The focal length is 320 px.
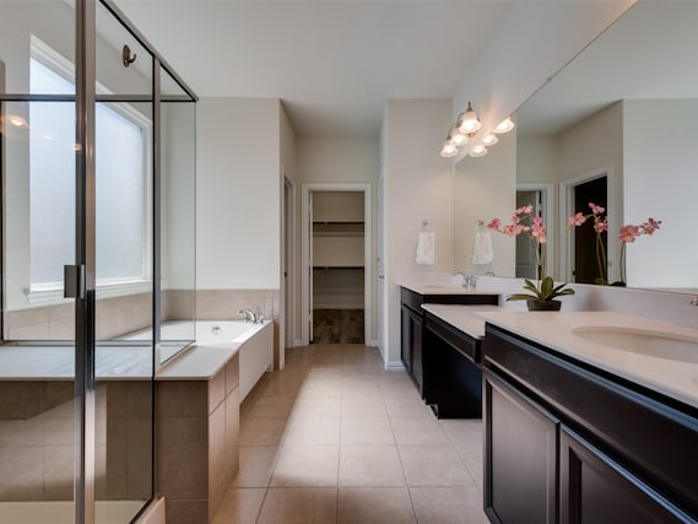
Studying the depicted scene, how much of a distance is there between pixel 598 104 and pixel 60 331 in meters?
2.51

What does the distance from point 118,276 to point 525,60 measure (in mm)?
2747

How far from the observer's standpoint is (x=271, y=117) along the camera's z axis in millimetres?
3254

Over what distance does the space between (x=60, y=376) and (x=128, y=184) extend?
976 mm

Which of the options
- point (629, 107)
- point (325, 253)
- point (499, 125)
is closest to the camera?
point (629, 107)

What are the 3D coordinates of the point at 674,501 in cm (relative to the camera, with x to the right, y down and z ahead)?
(56, 41, 55)

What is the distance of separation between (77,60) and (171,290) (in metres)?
1.24

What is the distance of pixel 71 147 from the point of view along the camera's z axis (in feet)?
3.94

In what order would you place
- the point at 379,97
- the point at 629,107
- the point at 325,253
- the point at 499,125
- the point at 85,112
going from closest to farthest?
the point at 85,112
the point at 629,107
the point at 499,125
the point at 379,97
the point at 325,253

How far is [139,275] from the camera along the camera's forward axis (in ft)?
5.24

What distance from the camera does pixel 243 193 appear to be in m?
3.22

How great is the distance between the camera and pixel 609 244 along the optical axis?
1363mm

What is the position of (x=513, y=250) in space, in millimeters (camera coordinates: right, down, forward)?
(1116, -75, 2192)

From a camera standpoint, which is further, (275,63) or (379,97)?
(379,97)

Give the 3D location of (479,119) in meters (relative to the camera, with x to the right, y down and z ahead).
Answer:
(1.09, -1.20, 2.71)

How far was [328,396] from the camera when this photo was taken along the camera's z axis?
2.63 metres

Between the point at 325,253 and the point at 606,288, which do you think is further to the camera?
the point at 325,253

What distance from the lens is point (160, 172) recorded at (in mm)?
1561

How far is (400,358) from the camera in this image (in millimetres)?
3310

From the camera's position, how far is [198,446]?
4.27 ft

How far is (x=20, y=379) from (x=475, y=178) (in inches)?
121

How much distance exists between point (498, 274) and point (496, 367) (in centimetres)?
136

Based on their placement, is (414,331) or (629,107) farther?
(414,331)
